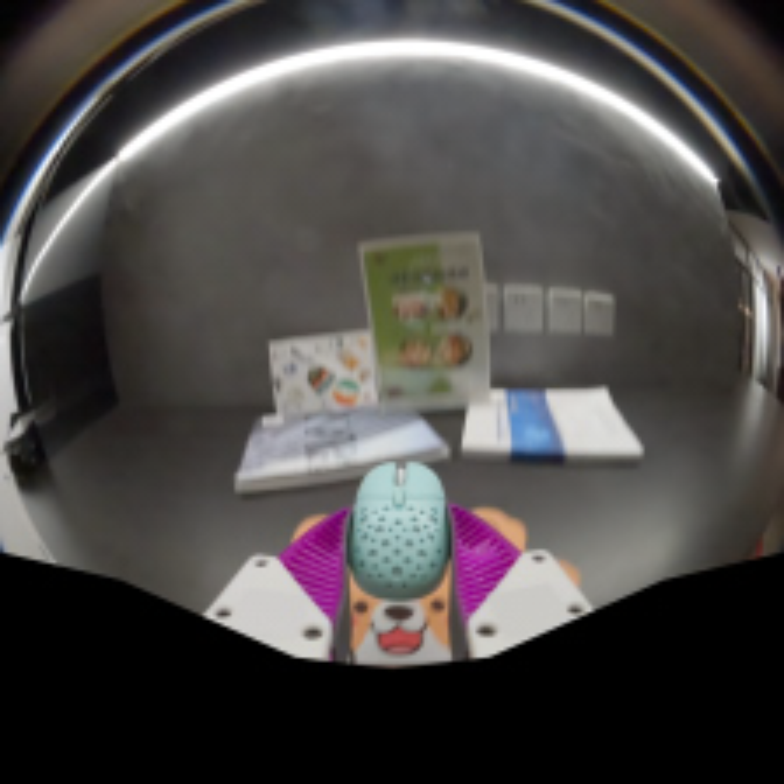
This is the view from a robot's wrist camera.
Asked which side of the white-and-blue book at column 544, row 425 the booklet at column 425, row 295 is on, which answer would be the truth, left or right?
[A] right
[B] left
B
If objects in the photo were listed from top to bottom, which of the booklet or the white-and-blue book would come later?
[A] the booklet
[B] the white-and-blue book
B
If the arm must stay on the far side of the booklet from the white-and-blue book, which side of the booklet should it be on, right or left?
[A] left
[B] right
A
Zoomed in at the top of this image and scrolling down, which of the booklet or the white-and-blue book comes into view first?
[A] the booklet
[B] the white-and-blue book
A
